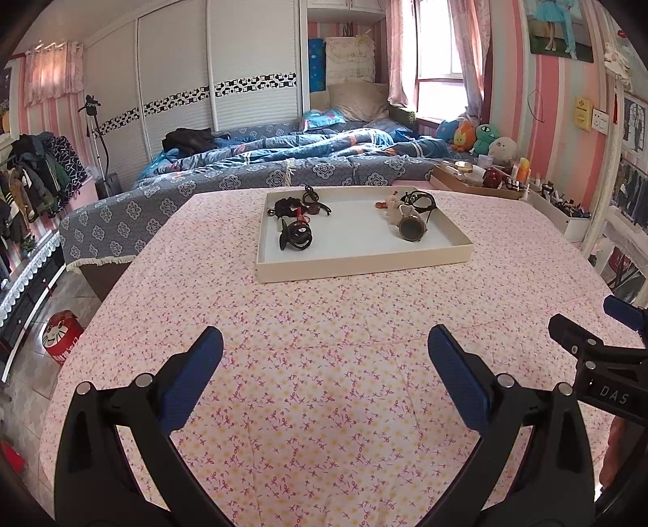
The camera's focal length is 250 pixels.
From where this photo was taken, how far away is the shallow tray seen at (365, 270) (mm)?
343 mm.
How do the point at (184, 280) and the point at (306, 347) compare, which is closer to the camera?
The point at (306, 347).
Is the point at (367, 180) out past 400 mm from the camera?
Yes.
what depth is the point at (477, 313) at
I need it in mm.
282 mm.
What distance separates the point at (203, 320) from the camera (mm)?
282 mm.
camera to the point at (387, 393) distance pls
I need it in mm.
209 mm.
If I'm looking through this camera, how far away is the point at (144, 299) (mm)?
303 mm.
